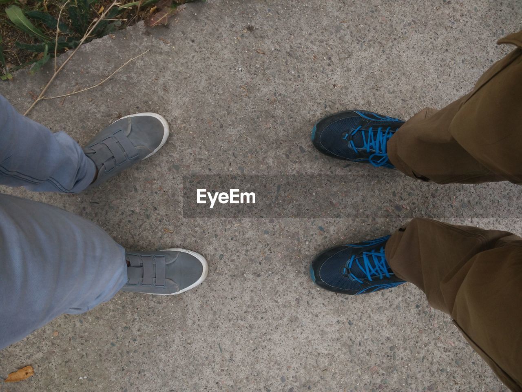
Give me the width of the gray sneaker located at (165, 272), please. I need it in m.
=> approx. 0.094 meters
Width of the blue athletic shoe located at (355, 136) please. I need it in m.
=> approx. 0.112 meters
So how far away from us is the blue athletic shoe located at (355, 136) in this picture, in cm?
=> approx. 81.4 centimeters
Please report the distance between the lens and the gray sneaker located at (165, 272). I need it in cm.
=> approx. 79.5 centimeters
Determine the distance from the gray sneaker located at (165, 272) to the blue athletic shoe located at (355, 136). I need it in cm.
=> approx. 50.3 centimeters
